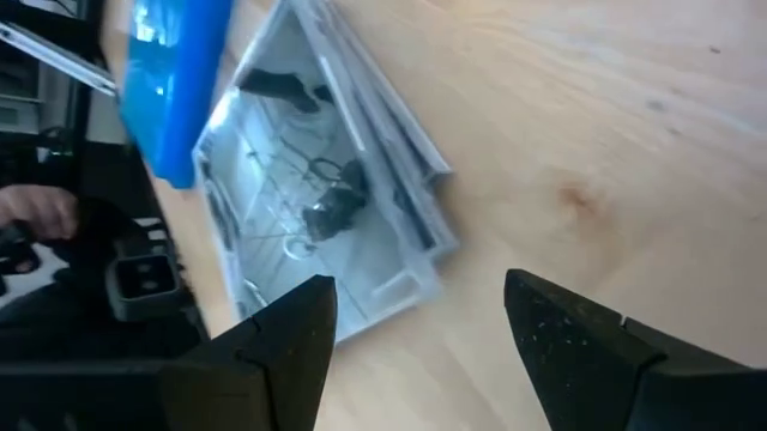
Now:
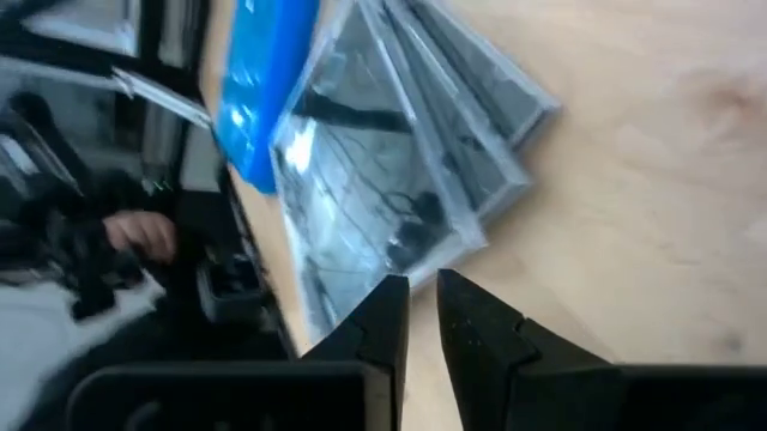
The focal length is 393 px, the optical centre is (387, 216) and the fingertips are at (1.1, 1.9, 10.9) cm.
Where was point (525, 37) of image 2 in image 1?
[425, 94]
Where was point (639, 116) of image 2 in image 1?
[510, 195]
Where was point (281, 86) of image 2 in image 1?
[195, 75]
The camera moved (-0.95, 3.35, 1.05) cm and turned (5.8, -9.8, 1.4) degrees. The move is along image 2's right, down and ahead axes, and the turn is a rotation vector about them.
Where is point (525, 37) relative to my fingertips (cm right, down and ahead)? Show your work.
Match in image 1: (425, 94)
Lens distortion: small
With the camera's turn undone = (425, 94) rotated by (-5.8, 9.8, -1.4) degrees = (490, 132)
Disparity in y = 132 − 37 = 95 px
Pixels from centre = 132 − 216 = -84 px
Depth = (focal length × move down − pixels from centre × move ahead) / disparity = (393 × 3.35 − (-84) × 1.05) / 95 = (1316.55 − (-88.2)) / 95 = 1404.75 / 95 = 14.8 cm
Right of the camera = (x − centre x) × depth / focal length = (525 − 387) × 14.8 / 393 = 5.2 cm
Down from the camera = (y − centre y) × depth / focal length = (37 − 216) × 14.8 / 393 = -6.7 cm
Offset = (right, down, depth) − fingertips = (5.2, -6.7, 14.8) − (1.1, 1.9, 10.9) = (4.1, -8.6, 3.9) cm
Would the fingertips close on that exact spot? no
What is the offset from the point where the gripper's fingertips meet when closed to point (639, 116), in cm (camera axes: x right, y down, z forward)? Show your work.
Match in image 1: (510, 195)
Lens distortion: small
With the camera's turn undone = (510, 195) rotated by (-5.8, 9.8, -1.4) degrees = (589, 231)
Disparity in y = 231 − 116 = 115 px
Pixels from centre = 231 − 216 = 15 px
Depth = (focal length × move down − pixels from centre × move ahead) / disparity = (393 × 3.35 − 15 × 1.05) / 115 = (1316.55 − 15.75) / 115 = 1300.8 / 115 = 11.3 cm
Right of the camera = (x − centre x) × depth / focal length = (639 − 387) × 11.3 / 393 = 7.2 cm
Down from the camera = (y − centre y) × depth / focal length = (116 − 216) × 11.3 / 393 = -2.9 cm
Offset = (right, down, depth) − fingertips = (7.2, -2.9, 11.3) − (1.1, 1.9, 10.9) = (6.1, -4.8, 0.4) cm
Would the fingertips close on that exact spot? no
